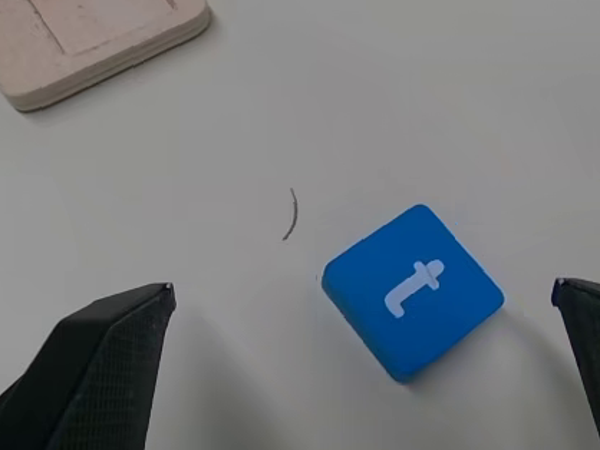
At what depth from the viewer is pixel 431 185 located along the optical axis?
150 mm

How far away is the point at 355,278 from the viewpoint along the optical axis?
0.395 feet

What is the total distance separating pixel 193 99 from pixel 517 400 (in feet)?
0.37

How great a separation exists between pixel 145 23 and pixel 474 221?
10.4cm

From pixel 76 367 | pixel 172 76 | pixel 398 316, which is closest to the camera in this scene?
pixel 76 367

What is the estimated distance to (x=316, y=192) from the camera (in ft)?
0.48

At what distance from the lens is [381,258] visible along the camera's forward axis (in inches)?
4.83

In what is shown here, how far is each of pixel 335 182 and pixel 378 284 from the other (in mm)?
38

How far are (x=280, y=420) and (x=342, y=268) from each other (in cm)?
3.5

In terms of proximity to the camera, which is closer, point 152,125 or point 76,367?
point 76,367

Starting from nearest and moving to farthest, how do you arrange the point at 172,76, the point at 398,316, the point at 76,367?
the point at 76,367, the point at 398,316, the point at 172,76

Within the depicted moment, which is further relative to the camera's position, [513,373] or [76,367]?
[513,373]

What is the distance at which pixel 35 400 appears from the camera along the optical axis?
0.06 meters

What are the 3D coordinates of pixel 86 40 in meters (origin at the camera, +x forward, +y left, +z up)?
(0.158, 0.058, 0.051)

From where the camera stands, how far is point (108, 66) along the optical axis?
0.15 meters

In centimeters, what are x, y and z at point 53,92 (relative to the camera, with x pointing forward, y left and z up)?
(15.2, 6.5, 3.5)

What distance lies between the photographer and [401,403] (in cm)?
12.4

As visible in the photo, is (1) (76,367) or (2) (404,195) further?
(2) (404,195)

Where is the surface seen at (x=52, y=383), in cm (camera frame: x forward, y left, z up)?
(6.5, 2.9, -1.8)

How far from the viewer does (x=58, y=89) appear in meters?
0.15

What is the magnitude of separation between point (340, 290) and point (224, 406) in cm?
3.5

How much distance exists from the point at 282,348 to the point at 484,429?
1.90 inches

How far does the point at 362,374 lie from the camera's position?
5.00 inches
